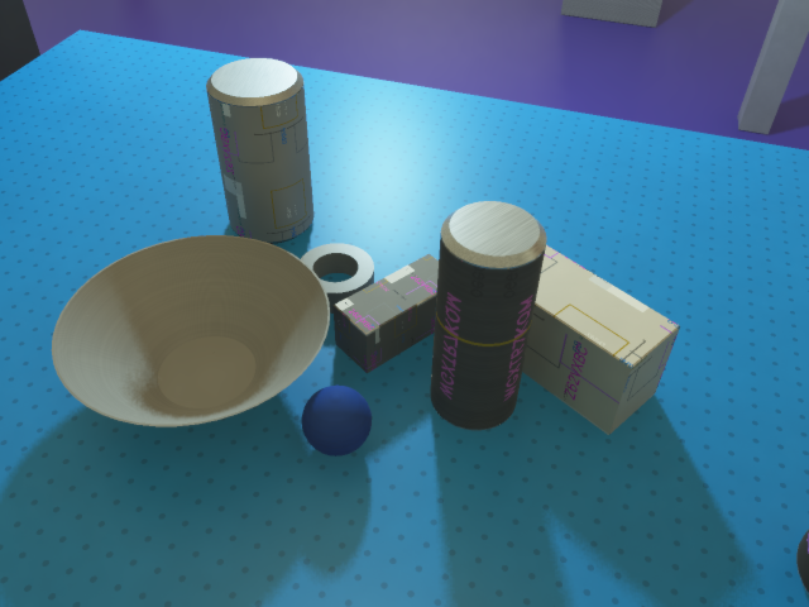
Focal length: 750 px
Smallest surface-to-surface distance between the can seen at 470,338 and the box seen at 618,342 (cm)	1.4 centimetres
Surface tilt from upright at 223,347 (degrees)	90 deg
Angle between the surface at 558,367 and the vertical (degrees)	0 deg
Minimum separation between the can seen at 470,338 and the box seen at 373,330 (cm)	3.2 centimetres
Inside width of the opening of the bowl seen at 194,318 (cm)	15.7 centimetres
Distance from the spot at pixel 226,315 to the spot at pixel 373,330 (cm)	10.8 centimetres
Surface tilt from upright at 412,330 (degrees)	0 deg
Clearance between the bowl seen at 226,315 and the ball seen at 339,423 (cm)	1.5 centimetres
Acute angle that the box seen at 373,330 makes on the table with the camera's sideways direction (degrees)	41 deg
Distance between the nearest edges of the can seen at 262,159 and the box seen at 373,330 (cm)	10.8 centimetres
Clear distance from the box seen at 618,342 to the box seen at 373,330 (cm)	1.4 centimetres
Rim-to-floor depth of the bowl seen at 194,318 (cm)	4.6 centimetres
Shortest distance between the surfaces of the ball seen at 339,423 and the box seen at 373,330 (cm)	3.5 centimetres
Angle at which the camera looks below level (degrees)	43 deg
